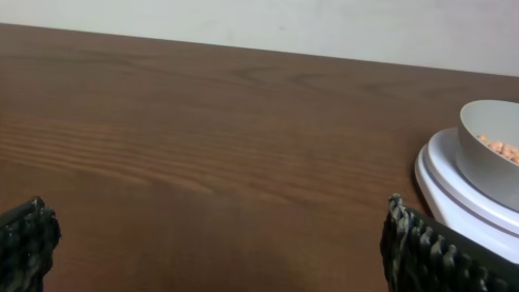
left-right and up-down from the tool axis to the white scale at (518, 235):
right 9.1 in, down 5.4 in
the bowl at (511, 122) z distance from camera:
12.9 in
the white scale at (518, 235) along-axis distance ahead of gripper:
4.8 in
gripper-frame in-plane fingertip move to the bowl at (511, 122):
right 11.0 in, down 3.5 in
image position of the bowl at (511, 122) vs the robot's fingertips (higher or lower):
higher
